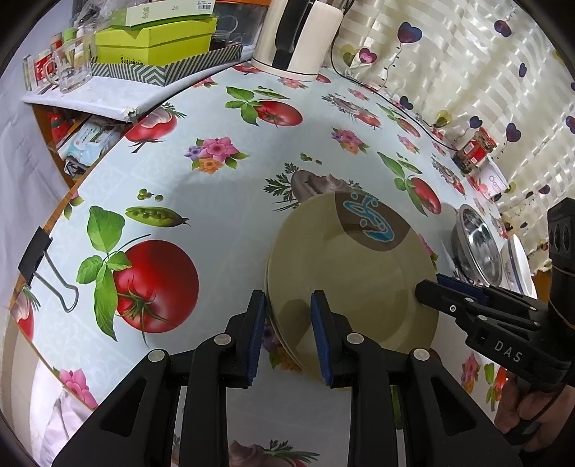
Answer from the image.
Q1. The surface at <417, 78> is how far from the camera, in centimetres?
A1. approximately 37.6 centimetres

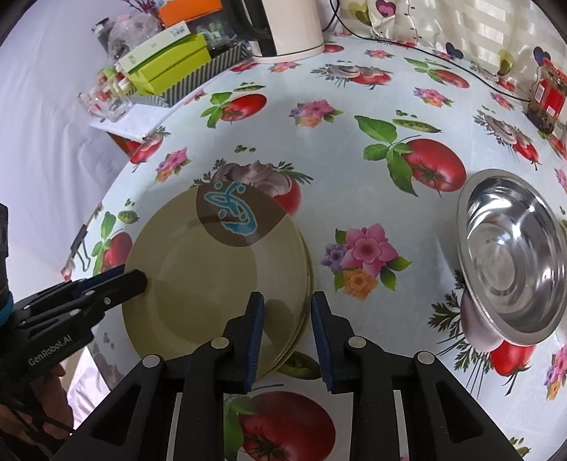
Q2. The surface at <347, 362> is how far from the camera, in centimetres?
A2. approximately 6.5 centimetres

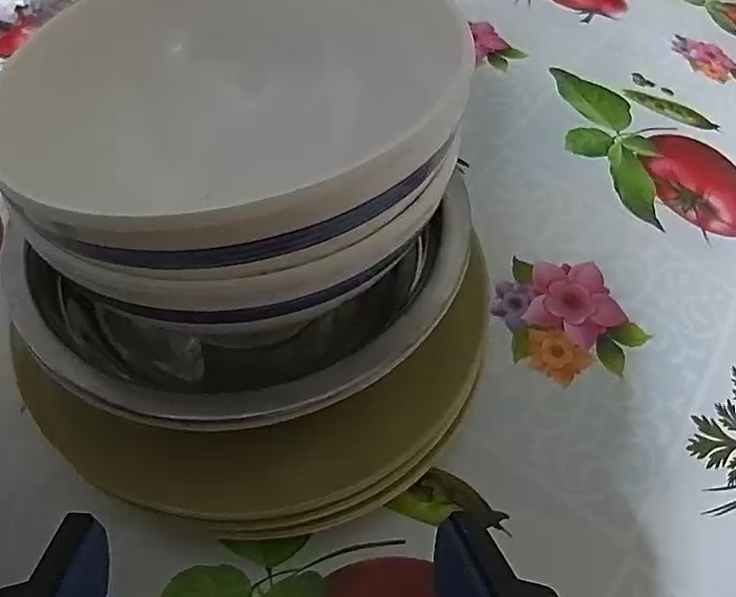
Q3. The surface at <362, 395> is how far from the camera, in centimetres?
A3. approximately 16.7 centimetres

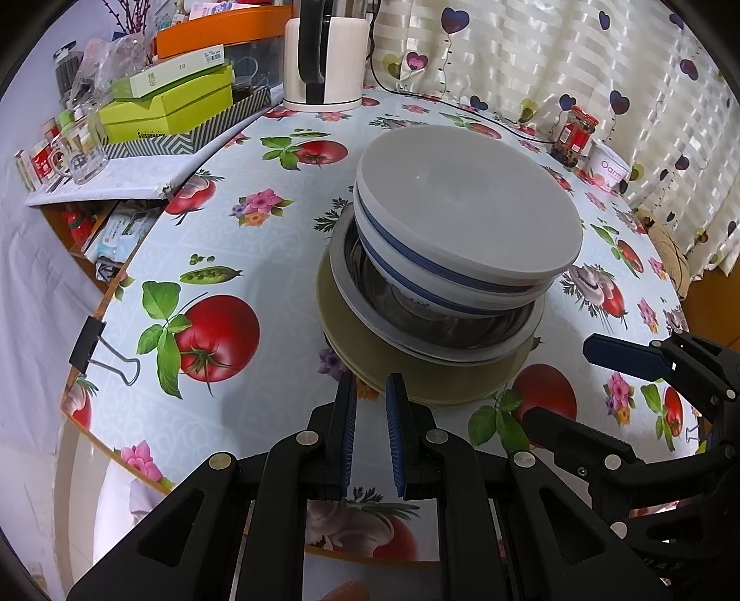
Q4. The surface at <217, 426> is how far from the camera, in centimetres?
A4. approximately 14.6 centimetres

